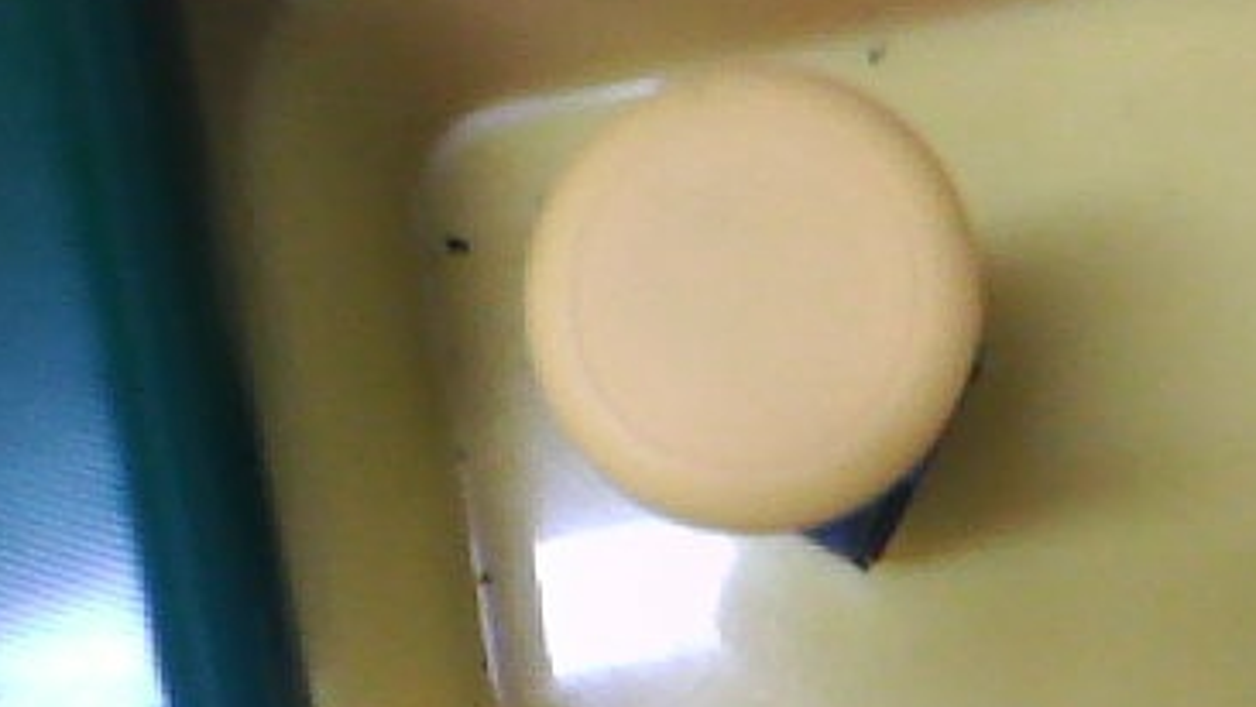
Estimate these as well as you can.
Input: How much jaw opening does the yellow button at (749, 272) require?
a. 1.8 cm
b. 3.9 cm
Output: b. 3.9 cm
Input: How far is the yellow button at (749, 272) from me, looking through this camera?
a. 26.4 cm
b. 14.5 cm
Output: b. 14.5 cm
